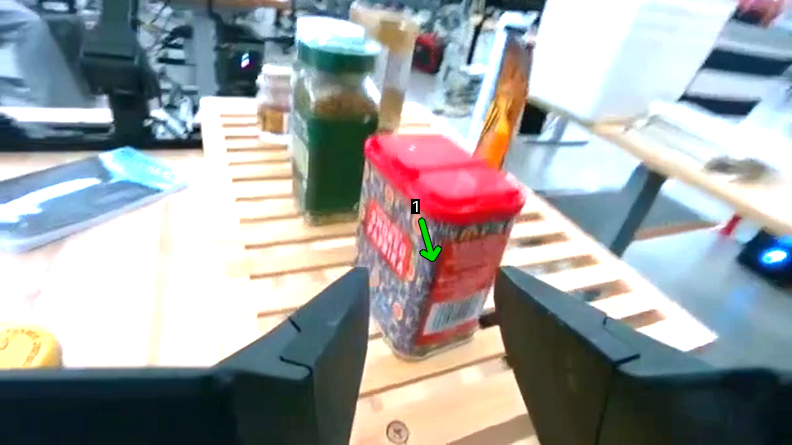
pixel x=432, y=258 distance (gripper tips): 0.041 m
